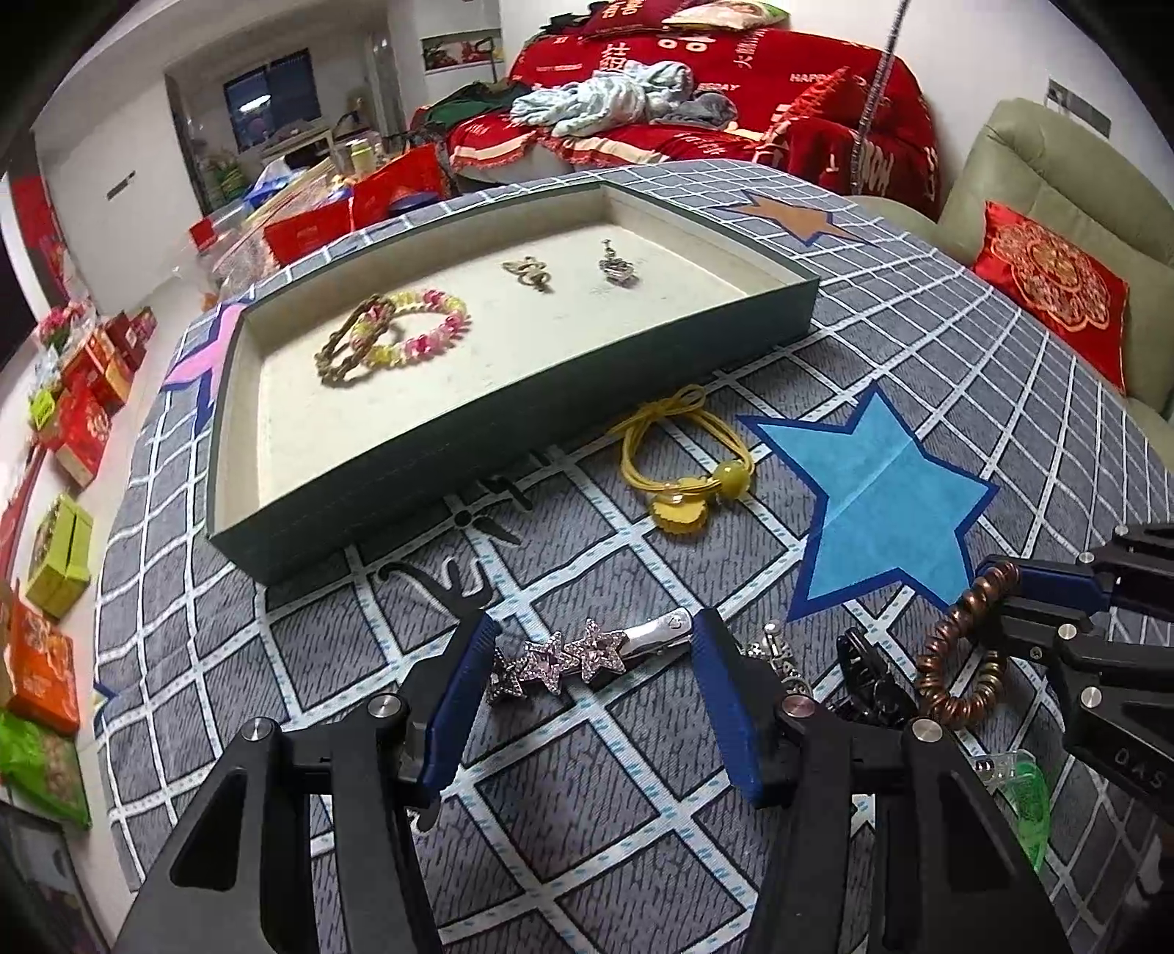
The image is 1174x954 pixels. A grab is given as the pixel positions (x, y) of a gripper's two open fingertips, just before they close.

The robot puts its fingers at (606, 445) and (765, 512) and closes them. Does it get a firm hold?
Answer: No

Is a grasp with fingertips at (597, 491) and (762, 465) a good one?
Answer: Yes

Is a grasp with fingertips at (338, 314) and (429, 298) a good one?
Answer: No

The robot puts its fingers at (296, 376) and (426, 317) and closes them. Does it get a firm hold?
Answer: Yes

